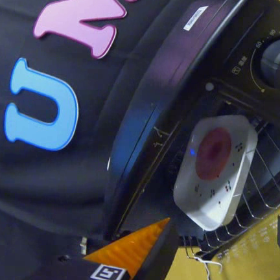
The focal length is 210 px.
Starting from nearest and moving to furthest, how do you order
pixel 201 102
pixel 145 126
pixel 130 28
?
pixel 201 102 < pixel 145 126 < pixel 130 28

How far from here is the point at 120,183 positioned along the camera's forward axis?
0.586ft

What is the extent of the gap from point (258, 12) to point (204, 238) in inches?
12.44

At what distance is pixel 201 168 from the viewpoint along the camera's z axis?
27.2 centimetres

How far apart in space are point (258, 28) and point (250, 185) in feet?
0.644

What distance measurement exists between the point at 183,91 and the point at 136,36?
573 mm

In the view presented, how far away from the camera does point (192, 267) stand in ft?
1.132

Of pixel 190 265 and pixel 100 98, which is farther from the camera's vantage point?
pixel 100 98

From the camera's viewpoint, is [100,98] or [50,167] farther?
[50,167]

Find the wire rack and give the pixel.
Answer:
(271, 181)

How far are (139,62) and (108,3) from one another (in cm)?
25.4

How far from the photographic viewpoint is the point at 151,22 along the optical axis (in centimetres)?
55.7

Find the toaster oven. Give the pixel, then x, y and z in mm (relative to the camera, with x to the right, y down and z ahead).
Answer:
(195, 67), at (28, -45, 105)

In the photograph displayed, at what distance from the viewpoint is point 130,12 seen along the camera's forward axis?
54.4cm

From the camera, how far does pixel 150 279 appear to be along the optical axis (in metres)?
0.084

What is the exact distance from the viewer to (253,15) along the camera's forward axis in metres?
0.080

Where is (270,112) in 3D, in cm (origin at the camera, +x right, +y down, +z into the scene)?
(8.5, -2.2, 12.1)

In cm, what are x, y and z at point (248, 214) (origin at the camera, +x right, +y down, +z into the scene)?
(11.4, 9.9, 20.2)

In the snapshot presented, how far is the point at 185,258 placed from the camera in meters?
0.381
